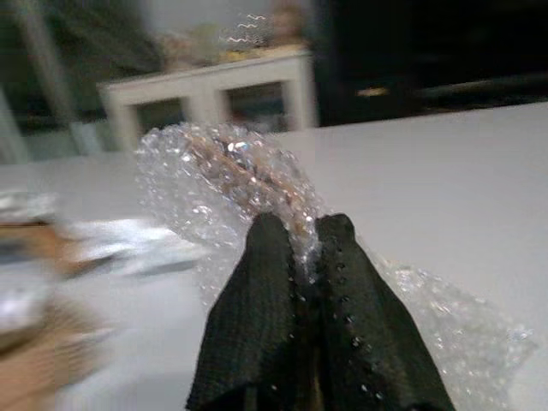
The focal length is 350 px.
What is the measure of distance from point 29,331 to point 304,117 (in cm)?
101.8

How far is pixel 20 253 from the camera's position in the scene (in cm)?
35.6

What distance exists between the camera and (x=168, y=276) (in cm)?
27.1

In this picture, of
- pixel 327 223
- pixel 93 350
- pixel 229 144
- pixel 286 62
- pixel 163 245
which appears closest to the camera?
pixel 327 223

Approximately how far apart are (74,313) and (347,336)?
22.7 centimetres

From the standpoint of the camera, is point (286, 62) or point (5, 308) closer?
point (5, 308)

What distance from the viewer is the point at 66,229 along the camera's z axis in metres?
0.356

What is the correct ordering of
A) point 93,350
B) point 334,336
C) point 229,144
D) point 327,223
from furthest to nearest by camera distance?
point 93,350
point 229,144
point 327,223
point 334,336

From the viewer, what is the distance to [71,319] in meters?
0.219

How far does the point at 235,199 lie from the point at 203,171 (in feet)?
0.050

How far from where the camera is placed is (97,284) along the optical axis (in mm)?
277

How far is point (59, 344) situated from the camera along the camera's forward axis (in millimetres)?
197

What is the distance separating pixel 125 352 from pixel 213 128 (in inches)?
5.84

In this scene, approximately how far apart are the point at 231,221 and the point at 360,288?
62 mm

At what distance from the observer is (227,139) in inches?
4.93

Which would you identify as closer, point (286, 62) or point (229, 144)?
point (229, 144)

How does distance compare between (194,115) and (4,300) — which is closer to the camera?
(4,300)

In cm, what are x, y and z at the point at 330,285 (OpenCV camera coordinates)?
(1.1, 1.7, 6.8)

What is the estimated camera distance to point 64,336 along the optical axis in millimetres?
204

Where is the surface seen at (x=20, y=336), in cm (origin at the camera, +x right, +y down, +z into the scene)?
(-14.6, 7.8, 19.8)

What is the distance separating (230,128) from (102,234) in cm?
23.4

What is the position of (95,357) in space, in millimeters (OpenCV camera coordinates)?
(-102, 89, 197)

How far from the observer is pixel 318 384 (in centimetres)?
6.8
